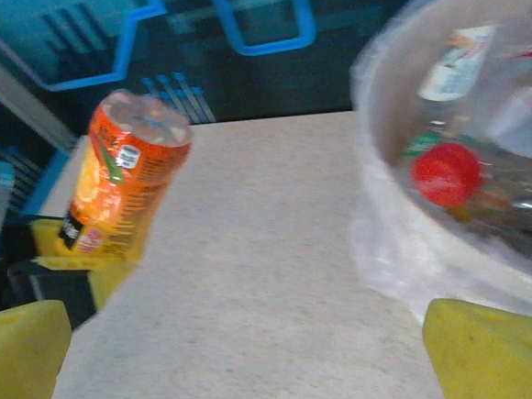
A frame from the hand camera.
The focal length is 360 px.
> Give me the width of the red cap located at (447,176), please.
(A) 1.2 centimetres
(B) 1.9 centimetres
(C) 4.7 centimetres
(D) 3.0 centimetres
D
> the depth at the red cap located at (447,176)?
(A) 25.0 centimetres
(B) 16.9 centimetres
B
